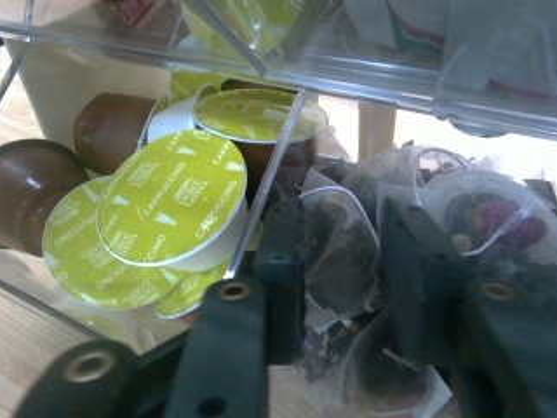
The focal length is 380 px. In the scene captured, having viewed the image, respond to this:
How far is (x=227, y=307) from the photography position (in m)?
0.065

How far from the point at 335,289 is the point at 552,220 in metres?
0.058

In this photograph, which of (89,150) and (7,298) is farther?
(7,298)

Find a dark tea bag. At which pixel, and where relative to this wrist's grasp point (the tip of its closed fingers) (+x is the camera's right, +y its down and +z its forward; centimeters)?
[338,253], offset (-0.3, 0.5, -1.6)

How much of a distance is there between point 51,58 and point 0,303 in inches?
5.70

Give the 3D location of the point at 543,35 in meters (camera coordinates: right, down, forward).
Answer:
(0.043, -0.028, 0.058)

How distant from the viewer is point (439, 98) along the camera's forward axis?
85mm

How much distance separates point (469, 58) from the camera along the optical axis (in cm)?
7.2

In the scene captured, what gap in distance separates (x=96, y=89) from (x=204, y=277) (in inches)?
4.49

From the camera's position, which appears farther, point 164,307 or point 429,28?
point 164,307

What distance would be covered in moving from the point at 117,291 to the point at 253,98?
91 mm

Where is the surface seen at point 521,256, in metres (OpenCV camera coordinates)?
(0.061, 0.012, 0.089)

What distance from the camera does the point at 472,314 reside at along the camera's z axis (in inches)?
2.27

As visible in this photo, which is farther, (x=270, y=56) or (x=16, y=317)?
(x=16, y=317)

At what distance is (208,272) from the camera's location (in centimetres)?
13.6

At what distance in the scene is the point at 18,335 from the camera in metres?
0.213

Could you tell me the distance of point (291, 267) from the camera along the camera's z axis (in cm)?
7.2

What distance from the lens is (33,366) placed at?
7.84 inches
